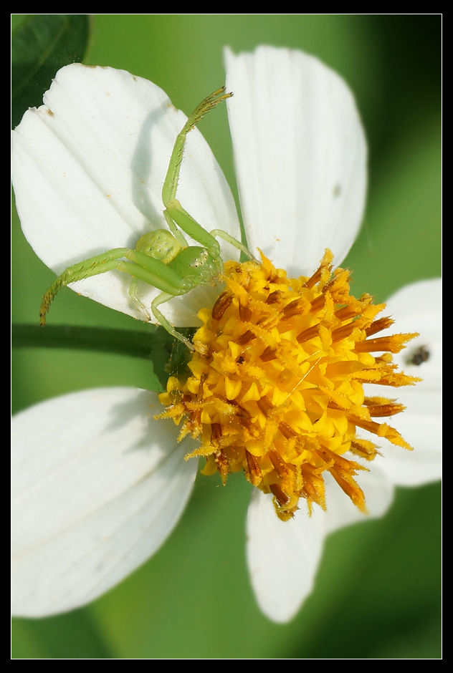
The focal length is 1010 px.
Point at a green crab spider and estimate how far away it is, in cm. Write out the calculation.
Position in the image: (162, 245)
Endpoints: (41, 325), (231, 93)
Size in the image = sqrt((231 - 41)**2 + (325 - 93)**2) = 300 px
Actual size ~ 1.3 cm
Depth = focal length * actual size / size in the image = 1010 * 1.3 / 300 = 4.4 cm
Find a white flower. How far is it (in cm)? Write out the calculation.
Position in the image: (107, 206)
Endpoints: (120, 580), (227, 51)
Size in the image = sqrt((227 - 120)**2 + (580 - 51)**2) = 540 px
Actual size ~ 2.4 cm
Depth = focal length * actual size / size in the image = 1010 * 2.4 / 540 = 4.5 cm
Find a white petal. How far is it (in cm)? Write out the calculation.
Position in the image: (109, 175)
Endpoints: (68, 66), (173, 321)
Size in the image = sqrt((173 - 68)**2 + (321 - 66)**2) = 276 px
Actual size ~ 1.2 cm
Depth = focal length * actual size / size in the image = 1010 * 1.2 / 276 = 4.4 cm
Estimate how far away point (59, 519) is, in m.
0.04
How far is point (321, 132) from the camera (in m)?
0.05
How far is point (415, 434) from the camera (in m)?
0.06
